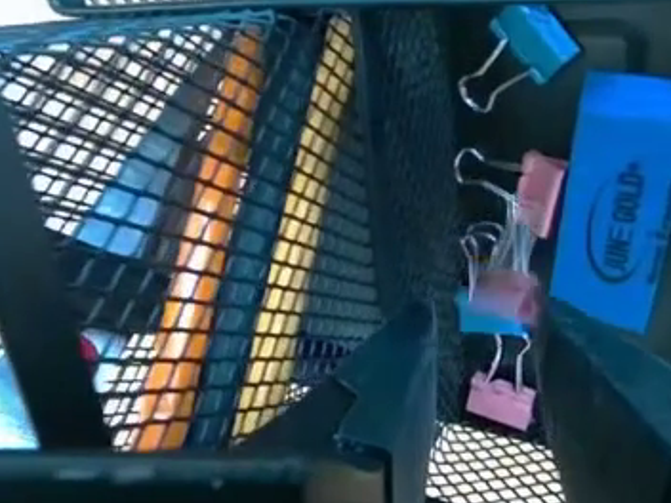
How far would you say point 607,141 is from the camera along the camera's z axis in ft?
0.369

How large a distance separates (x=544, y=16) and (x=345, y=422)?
3.50 inches

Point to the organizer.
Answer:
(408, 124)

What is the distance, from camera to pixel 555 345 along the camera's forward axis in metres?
0.083

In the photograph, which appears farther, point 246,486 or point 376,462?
point 376,462

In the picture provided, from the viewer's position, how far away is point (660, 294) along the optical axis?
121 millimetres

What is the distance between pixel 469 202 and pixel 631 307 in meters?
0.041

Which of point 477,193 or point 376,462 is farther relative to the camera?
point 477,193

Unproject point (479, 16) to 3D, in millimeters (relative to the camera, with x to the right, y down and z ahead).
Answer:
(29, -48, 120)

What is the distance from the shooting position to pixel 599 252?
12.3cm

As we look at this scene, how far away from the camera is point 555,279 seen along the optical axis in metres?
0.131

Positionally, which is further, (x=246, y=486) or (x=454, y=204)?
(x=454, y=204)

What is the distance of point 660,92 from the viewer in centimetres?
10.7

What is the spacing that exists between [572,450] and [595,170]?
0.061 meters

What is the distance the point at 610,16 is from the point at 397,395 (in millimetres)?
85

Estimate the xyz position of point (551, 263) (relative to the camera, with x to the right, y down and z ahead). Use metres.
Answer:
(0.048, 0.003, 0.133)

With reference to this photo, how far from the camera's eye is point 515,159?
0.128 meters

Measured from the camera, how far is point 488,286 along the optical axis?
141 millimetres
